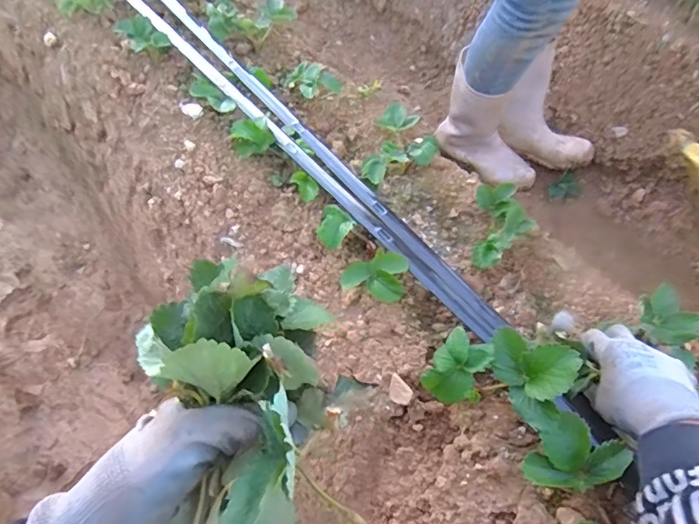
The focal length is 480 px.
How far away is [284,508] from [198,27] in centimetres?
88.4

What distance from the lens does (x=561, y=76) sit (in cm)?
100.5

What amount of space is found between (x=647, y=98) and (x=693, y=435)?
77.6 cm

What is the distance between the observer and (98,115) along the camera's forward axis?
0.860m

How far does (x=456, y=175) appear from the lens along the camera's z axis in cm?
67.7

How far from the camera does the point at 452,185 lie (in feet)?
2.162

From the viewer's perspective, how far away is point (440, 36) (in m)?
1.226

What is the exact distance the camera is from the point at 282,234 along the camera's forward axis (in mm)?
641

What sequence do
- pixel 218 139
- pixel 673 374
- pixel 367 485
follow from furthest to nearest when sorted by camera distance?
pixel 218 139 > pixel 367 485 > pixel 673 374

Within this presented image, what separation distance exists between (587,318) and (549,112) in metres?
0.666

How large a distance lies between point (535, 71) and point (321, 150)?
0.521 m

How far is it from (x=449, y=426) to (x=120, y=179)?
68.3cm

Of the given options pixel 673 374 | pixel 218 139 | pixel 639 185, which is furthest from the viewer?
pixel 639 185

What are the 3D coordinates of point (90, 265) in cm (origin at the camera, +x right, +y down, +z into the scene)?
(-49.1, 0.6, 96.8)

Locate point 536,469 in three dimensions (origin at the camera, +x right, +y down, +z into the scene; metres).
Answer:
(0.170, 0.189, 0.424)

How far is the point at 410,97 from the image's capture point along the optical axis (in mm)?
1222

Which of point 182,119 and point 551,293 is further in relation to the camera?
point 182,119

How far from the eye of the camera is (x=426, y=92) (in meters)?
1.233

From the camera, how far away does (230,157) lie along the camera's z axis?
702mm

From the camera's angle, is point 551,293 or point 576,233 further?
point 576,233

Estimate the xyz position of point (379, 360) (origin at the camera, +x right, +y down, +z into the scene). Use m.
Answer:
(0.035, 0.108, 0.529)

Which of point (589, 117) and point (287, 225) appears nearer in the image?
point (287, 225)

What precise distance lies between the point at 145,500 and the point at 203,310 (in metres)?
0.101
